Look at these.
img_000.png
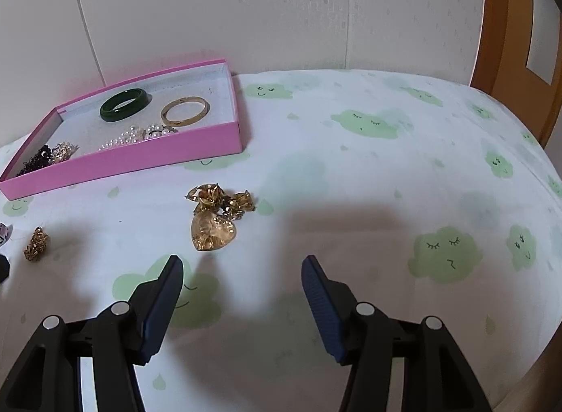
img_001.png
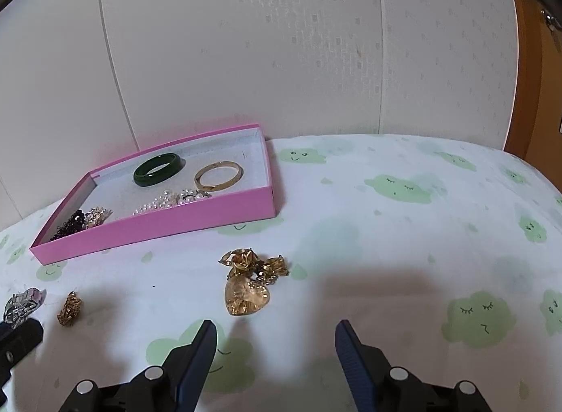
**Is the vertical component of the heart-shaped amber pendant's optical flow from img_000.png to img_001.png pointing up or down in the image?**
down

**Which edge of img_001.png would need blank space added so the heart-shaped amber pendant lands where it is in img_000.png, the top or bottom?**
bottom

